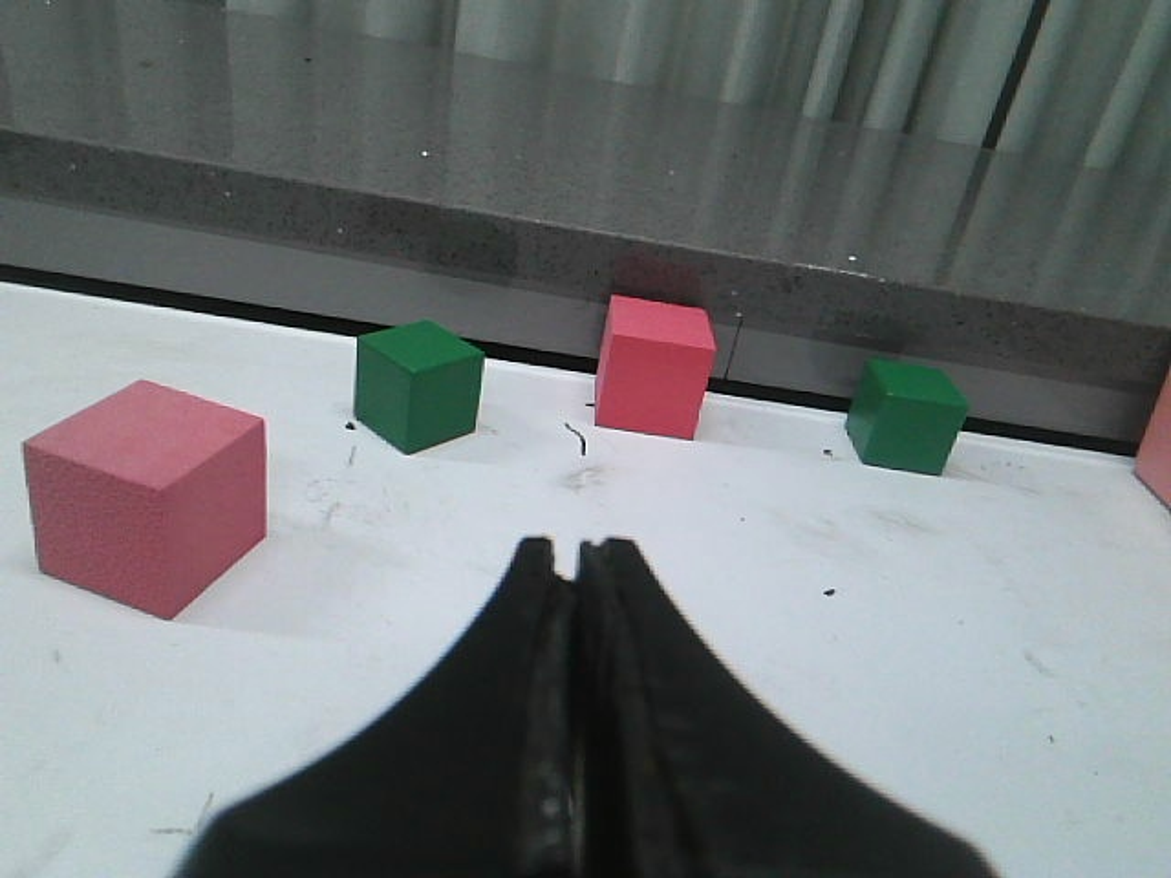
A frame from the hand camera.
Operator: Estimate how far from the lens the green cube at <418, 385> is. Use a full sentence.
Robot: Looking through the camera, the green cube at <418, 385> is about 44.5cm away.
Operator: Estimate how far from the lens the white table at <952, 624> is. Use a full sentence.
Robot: Looking through the camera, the white table at <952, 624> is about 41.3cm away.
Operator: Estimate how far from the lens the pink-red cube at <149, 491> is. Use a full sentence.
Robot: Looking through the camera, the pink-red cube at <149, 491> is about 31.1cm away.
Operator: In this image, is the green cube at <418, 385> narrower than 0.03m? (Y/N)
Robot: N.
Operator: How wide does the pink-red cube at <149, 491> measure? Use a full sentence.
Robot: The estimated width of the pink-red cube at <149, 491> is 9.6cm.
